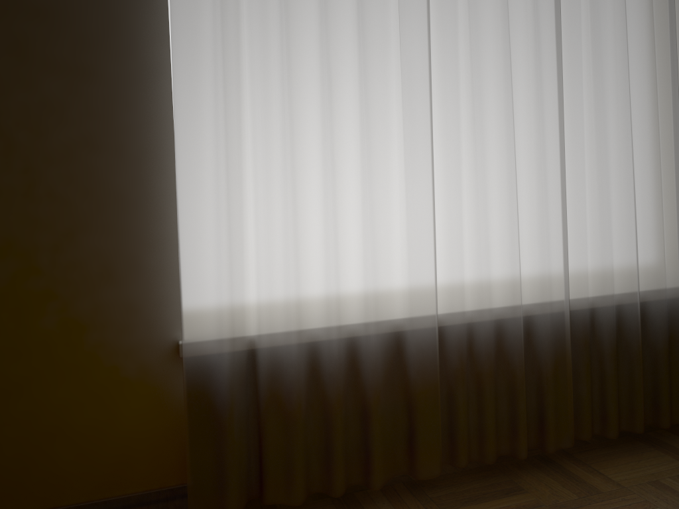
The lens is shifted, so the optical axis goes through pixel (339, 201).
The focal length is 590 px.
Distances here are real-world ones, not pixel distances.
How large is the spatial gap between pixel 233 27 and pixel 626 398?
5.49 feet

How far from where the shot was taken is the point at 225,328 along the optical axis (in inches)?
58.0

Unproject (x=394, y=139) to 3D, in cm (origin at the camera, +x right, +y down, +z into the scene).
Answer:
(16, -18, 167)

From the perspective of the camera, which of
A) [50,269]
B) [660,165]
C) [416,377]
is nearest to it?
[50,269]

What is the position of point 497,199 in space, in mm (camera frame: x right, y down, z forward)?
(476, -8, 1764)

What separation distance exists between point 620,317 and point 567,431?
41 cm

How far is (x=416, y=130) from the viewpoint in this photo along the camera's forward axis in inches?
64.7

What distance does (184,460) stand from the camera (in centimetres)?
156

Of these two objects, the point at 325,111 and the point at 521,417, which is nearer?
the point at 325,111

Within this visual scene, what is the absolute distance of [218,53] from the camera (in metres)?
1.48

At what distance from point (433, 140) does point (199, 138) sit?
67 cm

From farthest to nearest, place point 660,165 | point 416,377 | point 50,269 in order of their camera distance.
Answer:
point 660,165 → point 416,377 → point 50,269

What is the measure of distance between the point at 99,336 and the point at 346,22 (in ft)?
3.47

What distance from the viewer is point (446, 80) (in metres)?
1.70

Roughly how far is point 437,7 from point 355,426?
1216mm

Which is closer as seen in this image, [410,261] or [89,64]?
[89,64]

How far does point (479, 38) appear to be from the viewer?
1.72 meters

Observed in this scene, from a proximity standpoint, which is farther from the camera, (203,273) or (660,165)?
(660,165)

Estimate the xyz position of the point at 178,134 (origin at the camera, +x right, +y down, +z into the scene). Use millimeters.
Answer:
(-407, -171, 1477)

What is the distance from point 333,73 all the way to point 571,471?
4.43 feet

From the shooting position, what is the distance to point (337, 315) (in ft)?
5.14

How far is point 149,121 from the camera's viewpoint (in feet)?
5.03

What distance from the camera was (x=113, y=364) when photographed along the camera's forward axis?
4.93 ft
